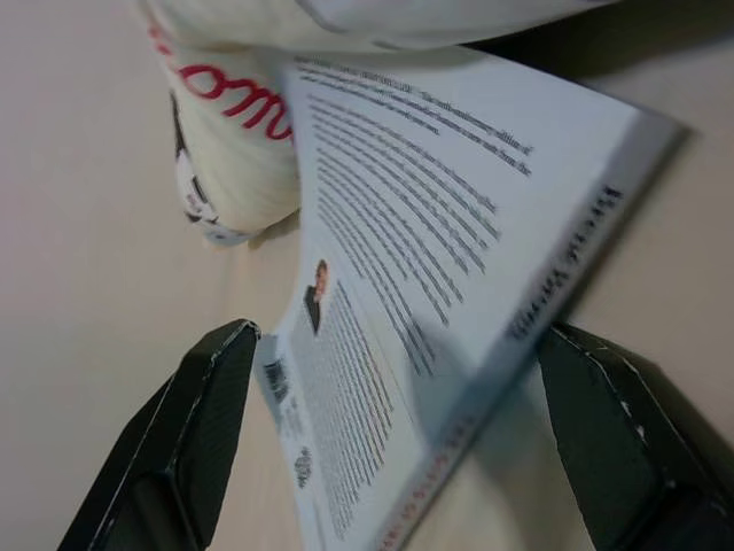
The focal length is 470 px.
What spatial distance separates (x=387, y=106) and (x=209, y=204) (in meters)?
0.273

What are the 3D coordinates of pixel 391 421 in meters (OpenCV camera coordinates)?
(0.006, 0.044, 0.137)

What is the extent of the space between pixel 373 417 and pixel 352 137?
0.311 feet

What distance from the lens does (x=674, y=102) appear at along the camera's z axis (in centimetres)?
8.0

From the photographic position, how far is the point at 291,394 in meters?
0.244

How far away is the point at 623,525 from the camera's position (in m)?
0.071

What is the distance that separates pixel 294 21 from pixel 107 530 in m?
0.111

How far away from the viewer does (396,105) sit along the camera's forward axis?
0.132 metres

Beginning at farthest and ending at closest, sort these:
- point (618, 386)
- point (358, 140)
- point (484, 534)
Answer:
point (358, 140) → point (484, 534) → point (618, 386)

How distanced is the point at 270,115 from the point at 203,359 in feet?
0.498

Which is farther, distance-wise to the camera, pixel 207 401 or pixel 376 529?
pixel 376 529

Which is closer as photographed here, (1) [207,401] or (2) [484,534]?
(1) [207,401]

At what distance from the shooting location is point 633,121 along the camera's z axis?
0.079m

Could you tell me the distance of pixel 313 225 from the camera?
217mm

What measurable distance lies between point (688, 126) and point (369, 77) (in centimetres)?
8.8

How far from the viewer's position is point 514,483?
105 millimetres

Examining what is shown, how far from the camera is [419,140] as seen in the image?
12.6cm

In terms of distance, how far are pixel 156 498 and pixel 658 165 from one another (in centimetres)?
9.7

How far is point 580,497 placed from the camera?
0.081m

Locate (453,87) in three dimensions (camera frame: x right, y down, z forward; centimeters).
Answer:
(1.9, -4.3, 10.9)

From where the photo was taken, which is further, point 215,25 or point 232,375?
point 215,25

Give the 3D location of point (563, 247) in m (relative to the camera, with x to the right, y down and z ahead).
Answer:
(0.037, -0.005, 0.089)

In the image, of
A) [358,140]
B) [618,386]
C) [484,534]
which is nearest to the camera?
[618,386]
